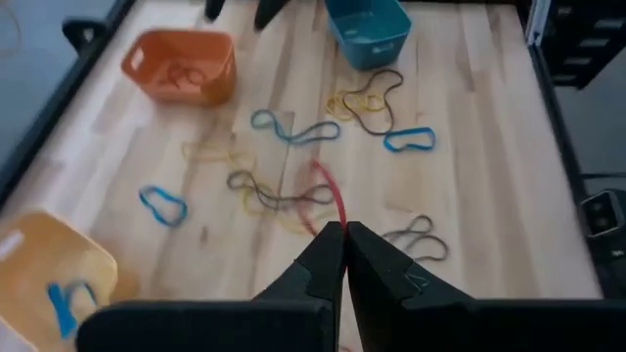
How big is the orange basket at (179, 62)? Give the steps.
Physical size ≈ 16.3 cm
Edges: (121, 65), (235, 69)
Apparent size = sqrt((235 - 121)^2 + (69 - 65)^2) = 114 px
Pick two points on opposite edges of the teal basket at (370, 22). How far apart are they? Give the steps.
Physical size ≈ 10.8 cm
Edges: (335, 35), (406, 35)
Apparent size = 406 - 335 = 71 px
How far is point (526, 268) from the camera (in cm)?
35.1
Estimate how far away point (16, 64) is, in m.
1.777
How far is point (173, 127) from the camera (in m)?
0.466
